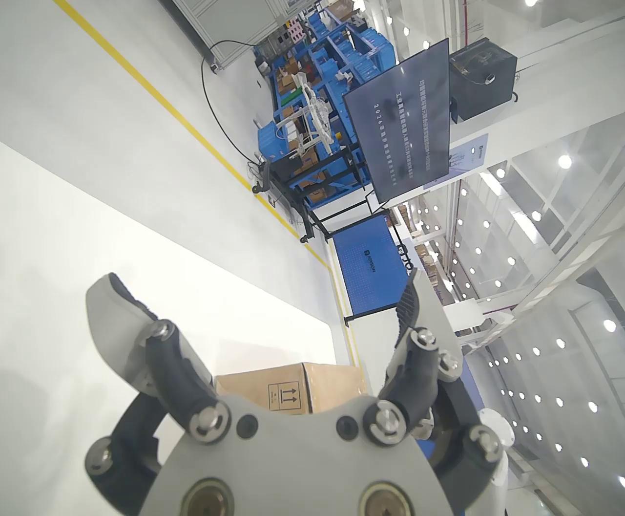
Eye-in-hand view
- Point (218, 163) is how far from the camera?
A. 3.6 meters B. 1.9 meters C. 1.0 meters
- B.
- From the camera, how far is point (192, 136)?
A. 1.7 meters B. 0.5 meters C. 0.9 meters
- A.
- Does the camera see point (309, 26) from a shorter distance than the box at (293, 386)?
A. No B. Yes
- A.
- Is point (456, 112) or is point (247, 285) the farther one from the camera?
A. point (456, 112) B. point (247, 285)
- A.
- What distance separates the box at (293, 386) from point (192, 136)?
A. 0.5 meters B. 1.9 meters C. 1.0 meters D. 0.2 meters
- B.
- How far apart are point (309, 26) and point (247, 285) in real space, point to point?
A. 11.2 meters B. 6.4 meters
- B.
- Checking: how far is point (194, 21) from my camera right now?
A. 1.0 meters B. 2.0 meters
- B.
